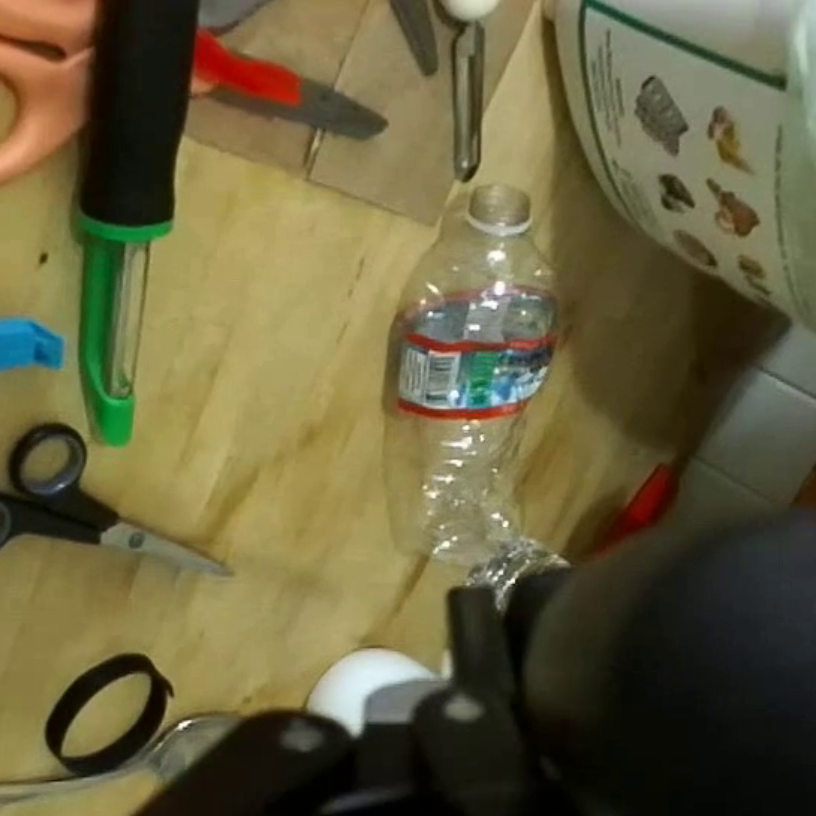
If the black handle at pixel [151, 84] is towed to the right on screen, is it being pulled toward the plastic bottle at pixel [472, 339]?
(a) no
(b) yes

b

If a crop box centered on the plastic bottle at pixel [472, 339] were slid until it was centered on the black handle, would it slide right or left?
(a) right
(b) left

b

